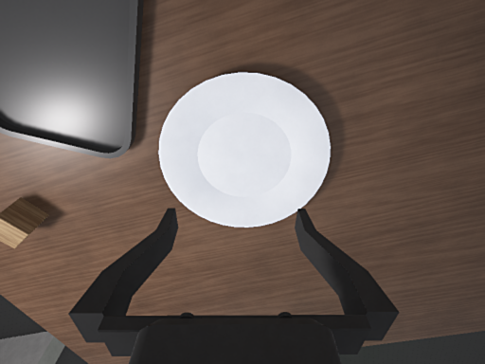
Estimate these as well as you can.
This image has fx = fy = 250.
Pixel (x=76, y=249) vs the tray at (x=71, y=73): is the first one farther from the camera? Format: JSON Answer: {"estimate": true}
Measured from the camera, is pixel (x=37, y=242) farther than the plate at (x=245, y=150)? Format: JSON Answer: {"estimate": true}
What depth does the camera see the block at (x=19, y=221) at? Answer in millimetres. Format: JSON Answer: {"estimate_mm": 345}
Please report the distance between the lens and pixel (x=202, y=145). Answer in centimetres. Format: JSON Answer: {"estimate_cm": 31.8}
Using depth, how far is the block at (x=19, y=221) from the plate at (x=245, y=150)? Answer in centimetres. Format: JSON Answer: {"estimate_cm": 32.2}
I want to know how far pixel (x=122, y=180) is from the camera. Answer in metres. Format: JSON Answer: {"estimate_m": 0.350}
